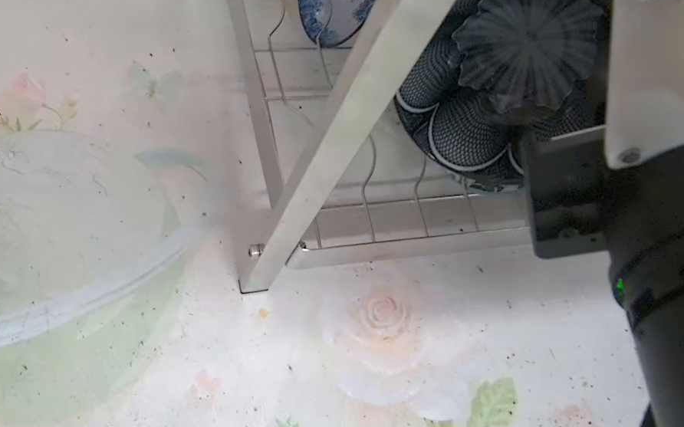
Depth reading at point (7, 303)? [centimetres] 28.6 centimeters.
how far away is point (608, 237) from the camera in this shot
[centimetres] 22.8 centimeters.
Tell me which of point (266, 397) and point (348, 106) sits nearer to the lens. Point (348, 106).
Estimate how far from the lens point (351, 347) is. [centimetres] 36.1 centimeters.
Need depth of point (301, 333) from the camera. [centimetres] 35.2 centimeters.
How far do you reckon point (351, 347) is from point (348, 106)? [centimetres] 20.0 centimeters.
